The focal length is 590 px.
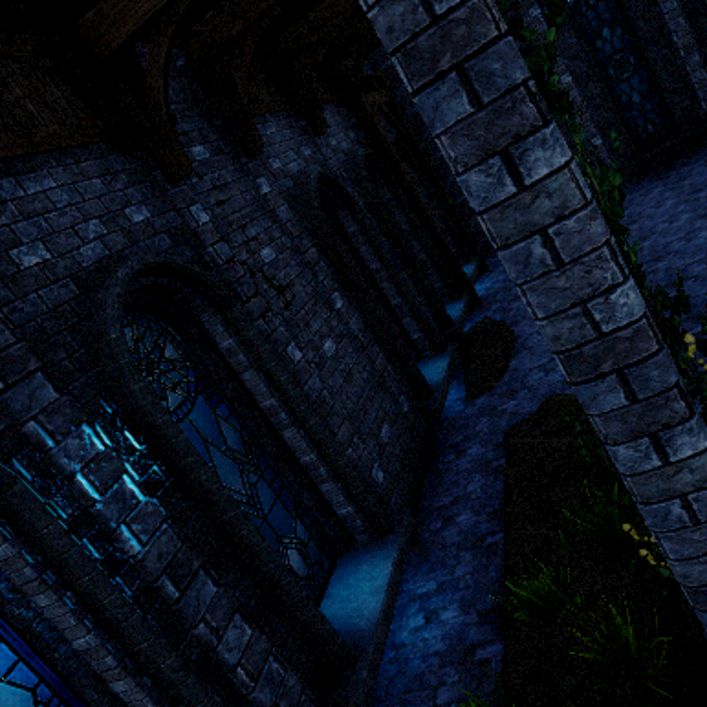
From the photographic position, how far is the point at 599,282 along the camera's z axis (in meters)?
2.62

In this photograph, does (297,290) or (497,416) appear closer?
(297,290)

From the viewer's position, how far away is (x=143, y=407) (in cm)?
479

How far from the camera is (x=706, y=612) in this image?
325 centimetres

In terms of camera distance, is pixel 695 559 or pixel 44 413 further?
pixel 44 413

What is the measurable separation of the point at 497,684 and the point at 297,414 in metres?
3.21

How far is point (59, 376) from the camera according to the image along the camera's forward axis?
4.51 m

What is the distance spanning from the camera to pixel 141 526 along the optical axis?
450 centimetres

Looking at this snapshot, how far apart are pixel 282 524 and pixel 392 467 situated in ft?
7.12

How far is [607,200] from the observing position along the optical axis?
2.77 m

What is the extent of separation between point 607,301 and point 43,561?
12.0ft

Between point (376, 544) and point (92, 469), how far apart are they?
12.0 ft

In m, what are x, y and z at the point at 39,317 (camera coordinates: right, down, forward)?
(-2.36, -0.28, 4.56)

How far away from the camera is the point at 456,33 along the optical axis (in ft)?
7.72

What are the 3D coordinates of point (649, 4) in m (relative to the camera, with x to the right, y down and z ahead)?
(7.78, -9.18, 14.62)

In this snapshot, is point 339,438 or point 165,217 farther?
point 339,438

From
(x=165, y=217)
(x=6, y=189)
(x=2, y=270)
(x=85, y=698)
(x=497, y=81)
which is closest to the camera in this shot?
(x=497, y=81)

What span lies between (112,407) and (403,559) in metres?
3.69

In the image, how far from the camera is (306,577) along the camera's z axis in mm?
6475

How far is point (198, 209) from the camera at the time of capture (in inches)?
265

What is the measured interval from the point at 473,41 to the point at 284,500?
5375mm

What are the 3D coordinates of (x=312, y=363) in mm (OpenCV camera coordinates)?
(-509, 111, 7553)

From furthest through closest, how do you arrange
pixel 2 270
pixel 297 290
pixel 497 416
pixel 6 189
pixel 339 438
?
pixel 497 416 → pixel 297 290 → pixel 339 438 → pixel 6 189 → pixel 2 270
